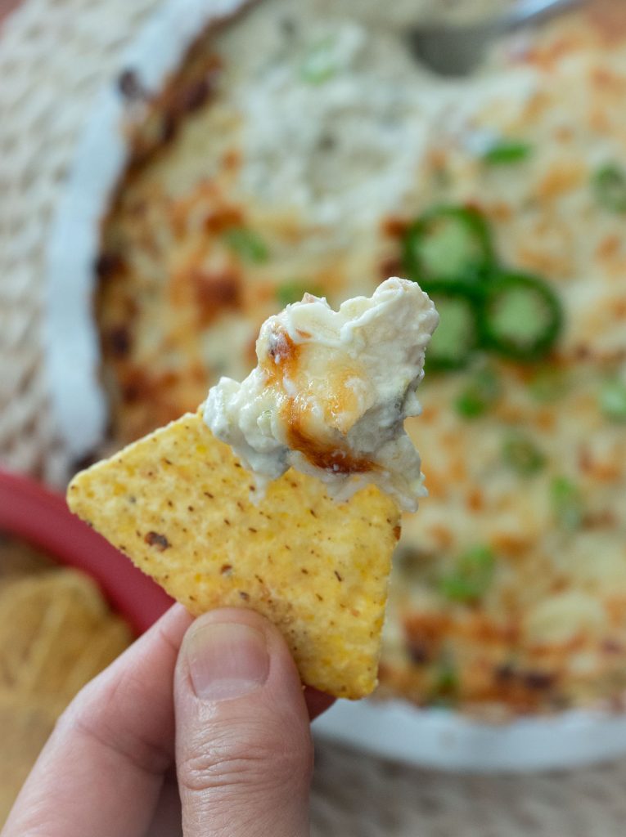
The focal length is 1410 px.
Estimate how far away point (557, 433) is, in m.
0.33
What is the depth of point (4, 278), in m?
0.33
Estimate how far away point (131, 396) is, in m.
0.32
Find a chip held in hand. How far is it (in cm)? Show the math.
Location: (269, 521)
Edges: (68, 500), (400, 530)
Span in pixels = sqrt((400 - 68)**2 + (530 - 500)**2) = 333 px
Actual span ~ 5.3 cm
Depth = focal length * actual span / span in pixels = 1410 * 5.3 / 333 = 22.4 cm
